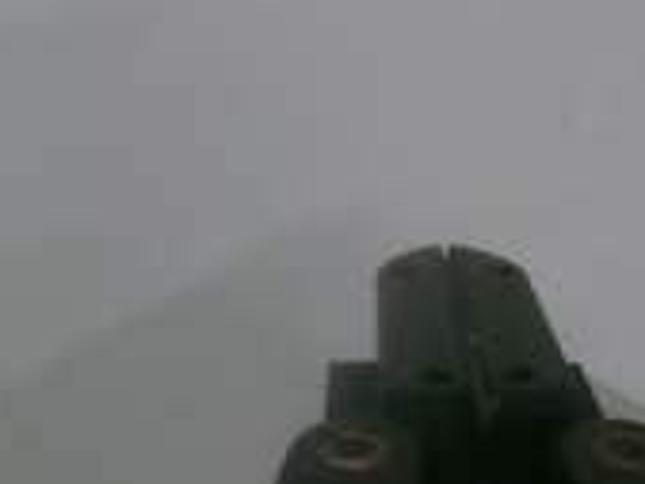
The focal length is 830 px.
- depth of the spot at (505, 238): 14.3 cm.
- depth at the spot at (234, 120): 14.6 cm.
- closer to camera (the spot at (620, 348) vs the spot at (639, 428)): The spot at (639, 428).
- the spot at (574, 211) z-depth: 14.7 cm.
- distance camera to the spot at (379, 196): 14.3 cm.
